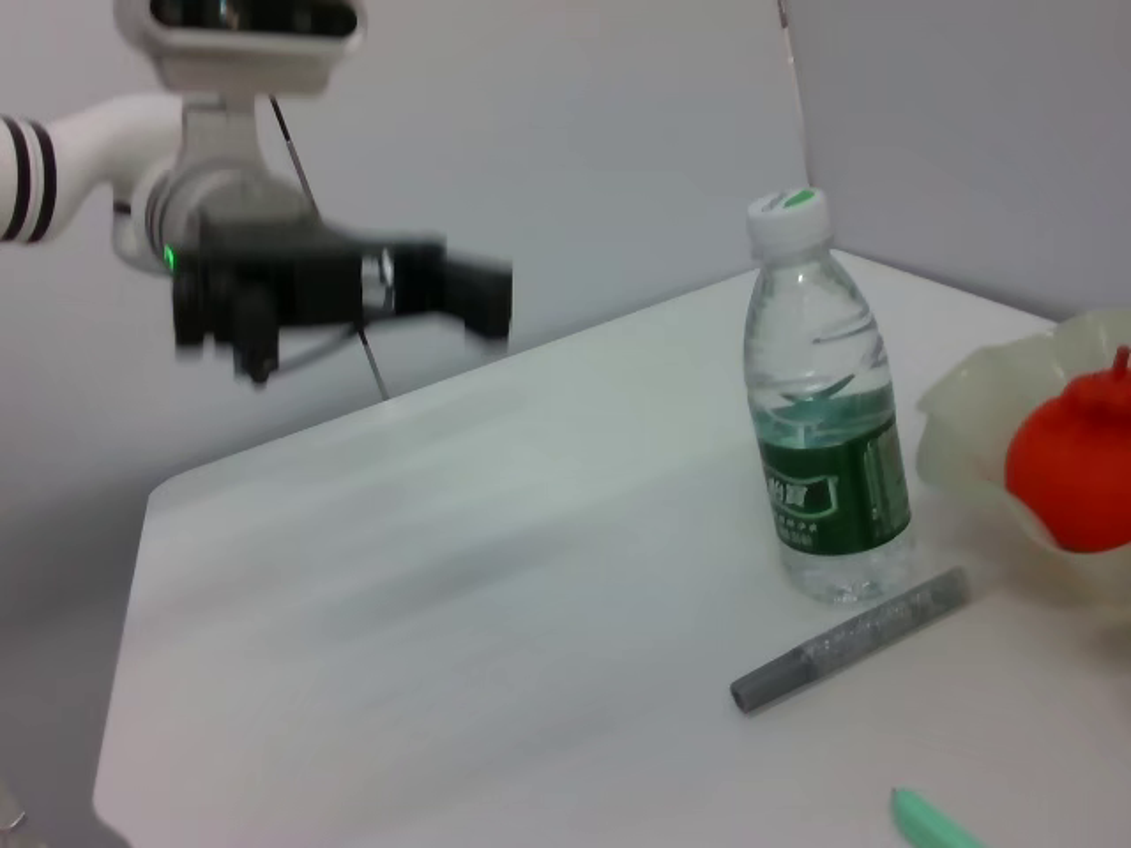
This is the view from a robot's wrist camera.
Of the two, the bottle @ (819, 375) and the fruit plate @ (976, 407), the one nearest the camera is the bottle.
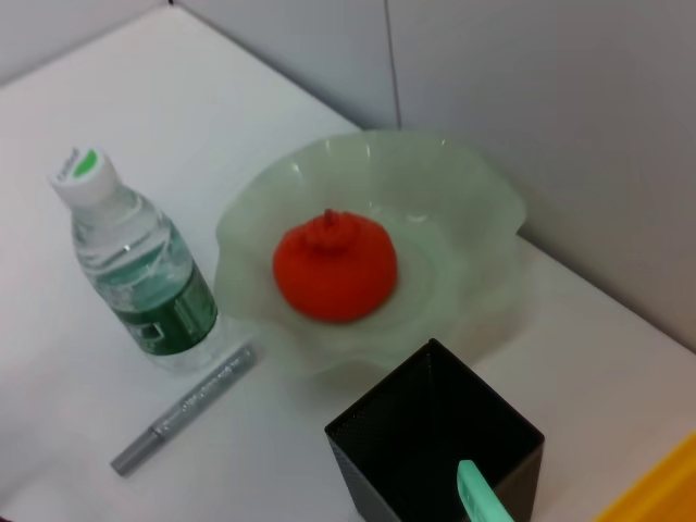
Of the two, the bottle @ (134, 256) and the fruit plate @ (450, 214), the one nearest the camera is the bottle.
